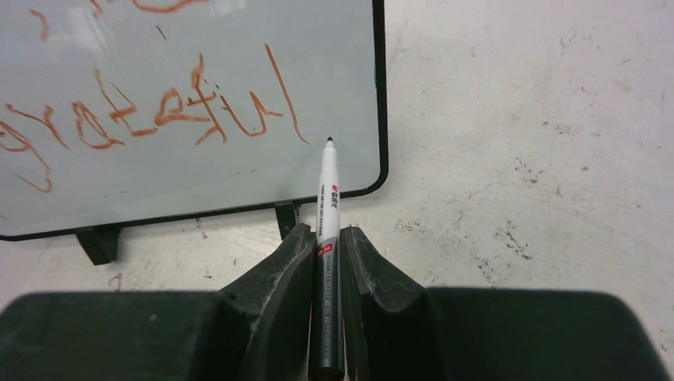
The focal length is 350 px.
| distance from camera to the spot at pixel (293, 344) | 6.7 cm |
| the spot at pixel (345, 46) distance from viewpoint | 17.5 cm |
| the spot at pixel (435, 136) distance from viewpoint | 28.1 cm |
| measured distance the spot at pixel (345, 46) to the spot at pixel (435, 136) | 13.4 cm |
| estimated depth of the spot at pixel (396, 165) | 27.5 cm |
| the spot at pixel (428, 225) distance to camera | 25.6 cm |
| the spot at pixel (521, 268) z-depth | 23.9 cm |
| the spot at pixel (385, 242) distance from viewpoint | 25.4 cm |
